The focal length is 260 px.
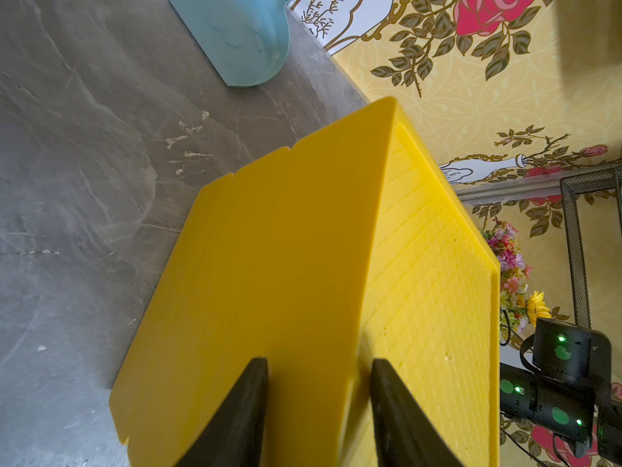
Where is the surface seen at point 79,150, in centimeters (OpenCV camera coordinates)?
(-18.3, -6.2, 20.8)

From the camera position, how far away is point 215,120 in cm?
28.6

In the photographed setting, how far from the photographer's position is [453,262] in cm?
16.1

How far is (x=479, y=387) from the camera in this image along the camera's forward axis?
0.547 ft

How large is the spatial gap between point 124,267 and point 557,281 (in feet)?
2.732

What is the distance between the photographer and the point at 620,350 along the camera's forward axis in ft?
1.722

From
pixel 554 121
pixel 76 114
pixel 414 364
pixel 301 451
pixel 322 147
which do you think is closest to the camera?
pixel 301 451

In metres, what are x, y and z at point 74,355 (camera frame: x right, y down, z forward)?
(-0.178, 0.086, 0.200)

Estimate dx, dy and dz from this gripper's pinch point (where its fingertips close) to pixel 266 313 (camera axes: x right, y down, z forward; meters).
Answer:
(-0.021, -0.015, 0.022)

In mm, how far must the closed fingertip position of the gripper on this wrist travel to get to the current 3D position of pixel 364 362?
21

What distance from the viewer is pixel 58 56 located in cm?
20.1

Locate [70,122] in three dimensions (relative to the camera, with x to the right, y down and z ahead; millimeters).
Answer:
(-188, -81, 205)

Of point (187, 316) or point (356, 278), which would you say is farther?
point (187, 316)

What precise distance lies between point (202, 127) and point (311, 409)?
273mm

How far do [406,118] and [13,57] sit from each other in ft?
0.897

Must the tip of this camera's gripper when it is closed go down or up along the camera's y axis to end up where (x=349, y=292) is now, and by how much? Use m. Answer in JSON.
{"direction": "up", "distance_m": 0.029}

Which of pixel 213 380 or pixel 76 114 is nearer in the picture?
pixel 213 380

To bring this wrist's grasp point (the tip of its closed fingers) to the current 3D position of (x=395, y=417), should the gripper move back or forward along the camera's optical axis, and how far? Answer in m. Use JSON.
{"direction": "back", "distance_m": 0.028}

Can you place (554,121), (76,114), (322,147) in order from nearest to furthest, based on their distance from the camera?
(322,147) → (76,114) → (554,121)

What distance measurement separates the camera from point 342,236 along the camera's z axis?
0.105m

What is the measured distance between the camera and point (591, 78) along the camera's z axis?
0.402m

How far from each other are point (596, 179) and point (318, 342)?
2.686 ft

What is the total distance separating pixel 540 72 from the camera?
40.7 centimetres

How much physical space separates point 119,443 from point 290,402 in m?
0.218

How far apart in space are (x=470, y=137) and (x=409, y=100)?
0.574 feet

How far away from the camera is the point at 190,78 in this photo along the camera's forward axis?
0.269 meters
